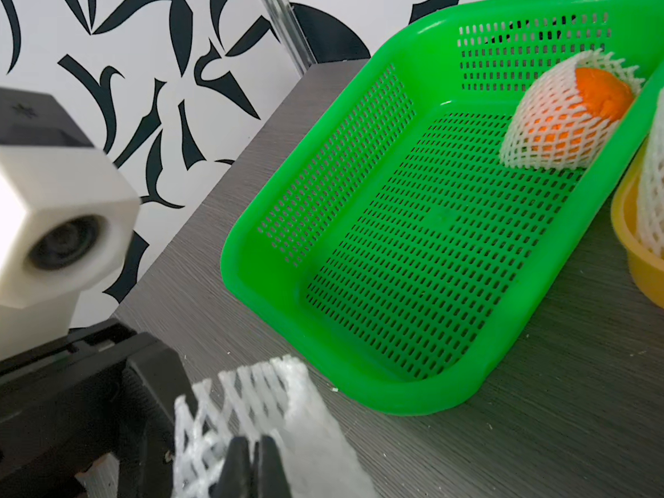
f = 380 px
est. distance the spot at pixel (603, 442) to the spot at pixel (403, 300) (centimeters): 16
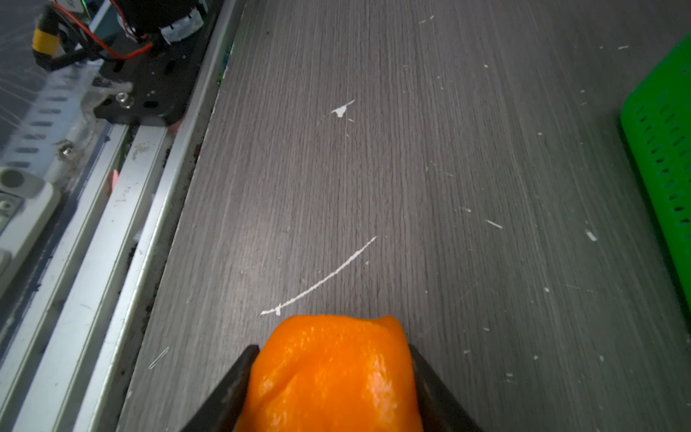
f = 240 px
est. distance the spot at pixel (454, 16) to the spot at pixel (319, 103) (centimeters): 15
